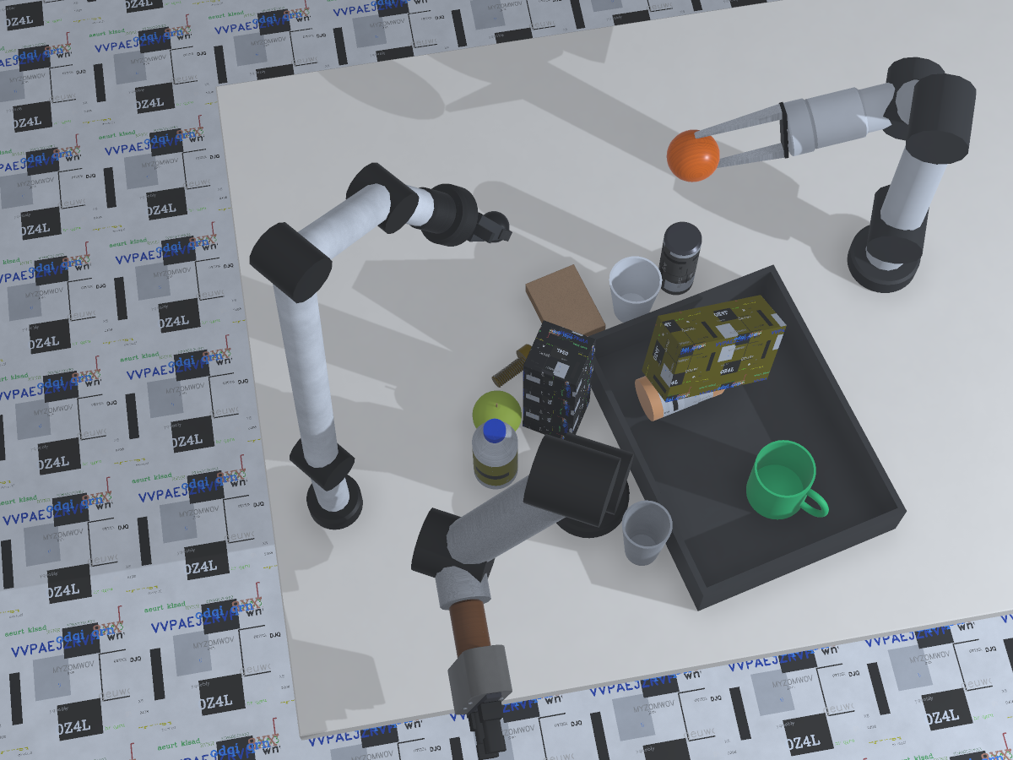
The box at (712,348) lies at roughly 2.24 m from the camera.
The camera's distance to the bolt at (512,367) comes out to 2.39 m.
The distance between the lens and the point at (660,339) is 2.25 m.
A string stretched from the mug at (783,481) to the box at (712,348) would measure 0.24 m.
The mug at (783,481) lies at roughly 2.34 m from the camera.
